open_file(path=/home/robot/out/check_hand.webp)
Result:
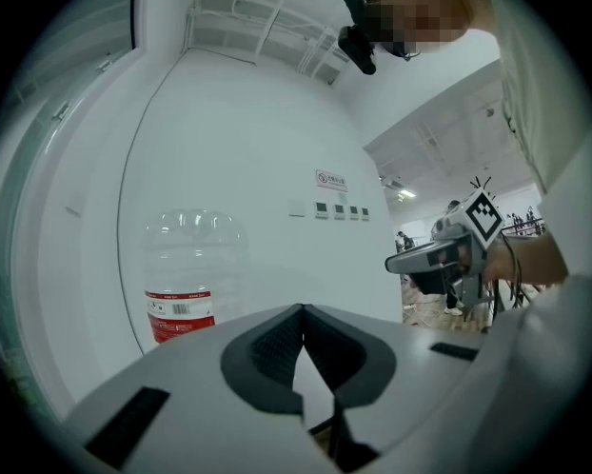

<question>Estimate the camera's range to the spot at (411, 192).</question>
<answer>~163.1 inches</answer>
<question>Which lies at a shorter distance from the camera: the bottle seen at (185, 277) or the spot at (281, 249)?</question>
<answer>The bottle seen at (185, 277)</answer>
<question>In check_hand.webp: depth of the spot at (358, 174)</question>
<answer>~41.3 inches</answer>
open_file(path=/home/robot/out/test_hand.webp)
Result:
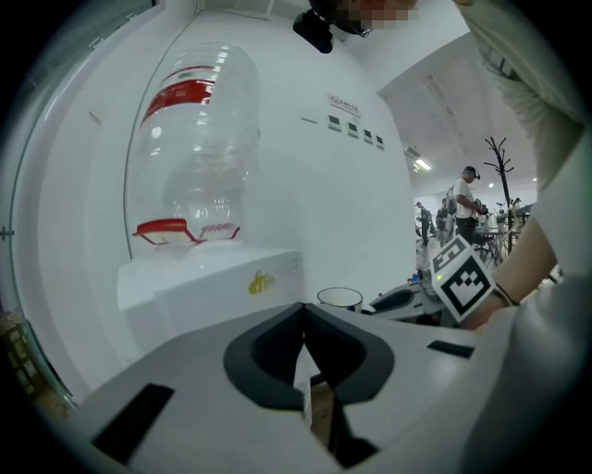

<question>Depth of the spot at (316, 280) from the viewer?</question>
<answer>~22.0 inches</answer>
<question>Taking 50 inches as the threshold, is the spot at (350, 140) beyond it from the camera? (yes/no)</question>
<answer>No</answer>
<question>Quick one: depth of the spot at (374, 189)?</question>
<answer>~28.5 inches</answer>
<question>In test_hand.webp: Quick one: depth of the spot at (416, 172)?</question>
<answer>~148.7 inches</answer>
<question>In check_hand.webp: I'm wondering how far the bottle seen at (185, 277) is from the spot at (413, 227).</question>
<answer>~272.6 inches</answer>
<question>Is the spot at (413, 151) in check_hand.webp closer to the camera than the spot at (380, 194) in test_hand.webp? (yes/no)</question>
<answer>No</answer>
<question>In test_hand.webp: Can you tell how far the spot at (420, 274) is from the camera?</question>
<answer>~7.0 inches</answer>
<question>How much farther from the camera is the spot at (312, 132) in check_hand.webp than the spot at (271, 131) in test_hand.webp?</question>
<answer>16.0 inches</answer>
